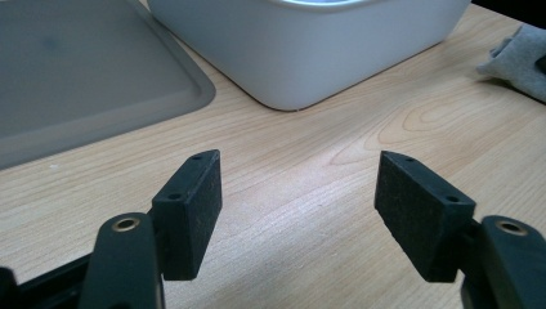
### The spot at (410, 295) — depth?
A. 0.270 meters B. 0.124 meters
B

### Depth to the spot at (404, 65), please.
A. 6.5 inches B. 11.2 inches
B

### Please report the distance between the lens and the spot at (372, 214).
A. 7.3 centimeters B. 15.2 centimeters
B

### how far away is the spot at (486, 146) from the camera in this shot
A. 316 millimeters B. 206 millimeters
B

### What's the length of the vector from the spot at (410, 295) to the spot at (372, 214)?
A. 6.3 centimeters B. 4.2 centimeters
B

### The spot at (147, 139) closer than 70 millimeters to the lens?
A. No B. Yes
A

